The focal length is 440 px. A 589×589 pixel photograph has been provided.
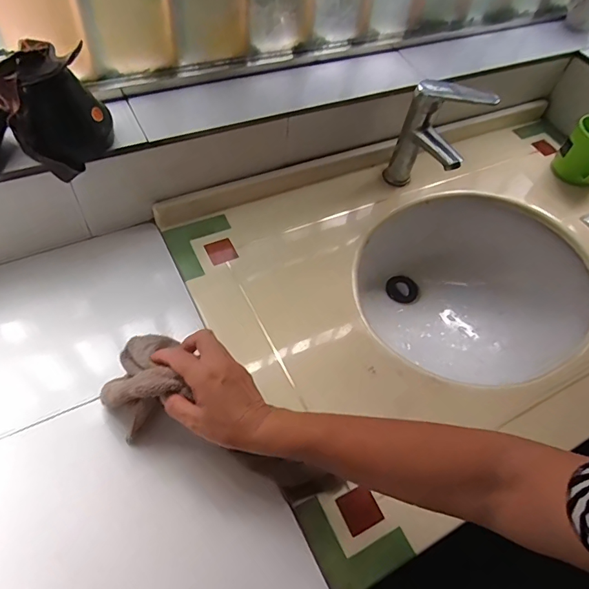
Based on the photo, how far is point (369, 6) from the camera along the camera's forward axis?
671 millimetres

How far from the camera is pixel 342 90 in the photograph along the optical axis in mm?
765

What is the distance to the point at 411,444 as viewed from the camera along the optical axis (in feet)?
1.16

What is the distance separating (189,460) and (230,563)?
10.8cm

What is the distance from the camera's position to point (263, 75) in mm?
672

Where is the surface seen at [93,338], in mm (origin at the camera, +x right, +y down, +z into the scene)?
(-467, 101, 1029)

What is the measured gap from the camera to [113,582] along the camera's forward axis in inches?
16.76

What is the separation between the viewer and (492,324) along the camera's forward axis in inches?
33.05

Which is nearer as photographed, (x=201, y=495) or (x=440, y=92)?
(x=201, y=495)

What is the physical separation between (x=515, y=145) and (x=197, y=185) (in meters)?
0.65

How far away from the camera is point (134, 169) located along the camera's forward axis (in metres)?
0.67

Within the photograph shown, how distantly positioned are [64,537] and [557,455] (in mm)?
449

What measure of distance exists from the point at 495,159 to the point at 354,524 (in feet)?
2.78

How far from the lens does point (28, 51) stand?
1.539 feet

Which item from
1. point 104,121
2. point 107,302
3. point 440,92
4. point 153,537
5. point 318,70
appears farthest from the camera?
point 107,302

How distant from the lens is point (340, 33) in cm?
68.7

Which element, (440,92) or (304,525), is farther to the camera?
(440,92)

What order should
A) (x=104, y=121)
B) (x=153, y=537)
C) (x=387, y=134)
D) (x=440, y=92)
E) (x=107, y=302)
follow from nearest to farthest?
(x=153, y=537)
(x=104, y=121)
(x=440, y=92)
(x=387, y=134)
(x=107, y=302)

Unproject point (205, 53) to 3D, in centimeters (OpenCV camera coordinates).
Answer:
(-12.2, -33.2, 61.0)

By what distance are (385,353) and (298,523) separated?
0.22m

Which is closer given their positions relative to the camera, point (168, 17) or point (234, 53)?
point (168, 17)

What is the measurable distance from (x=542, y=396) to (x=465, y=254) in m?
0.34

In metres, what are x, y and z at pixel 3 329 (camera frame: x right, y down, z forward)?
(-0.533, 0.064, 0.812)
